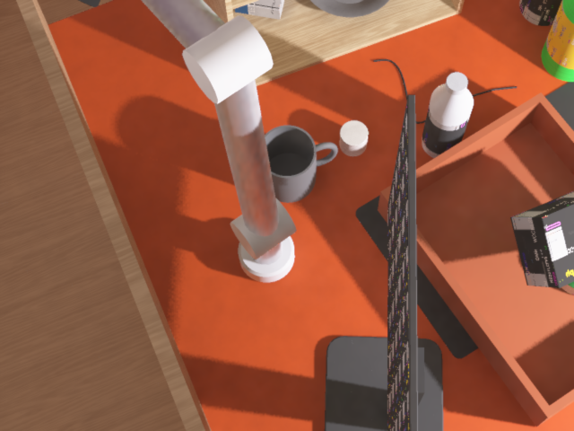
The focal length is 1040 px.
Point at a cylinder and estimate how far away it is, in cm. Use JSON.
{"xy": [353, 138], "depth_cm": 161.6}
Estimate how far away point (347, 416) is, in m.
1.492
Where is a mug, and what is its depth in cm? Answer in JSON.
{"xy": [292, 160], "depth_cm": 164.6}
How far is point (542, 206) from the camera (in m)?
1.467
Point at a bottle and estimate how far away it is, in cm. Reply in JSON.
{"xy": [447, 115], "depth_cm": 151.0}
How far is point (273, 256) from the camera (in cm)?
152.7
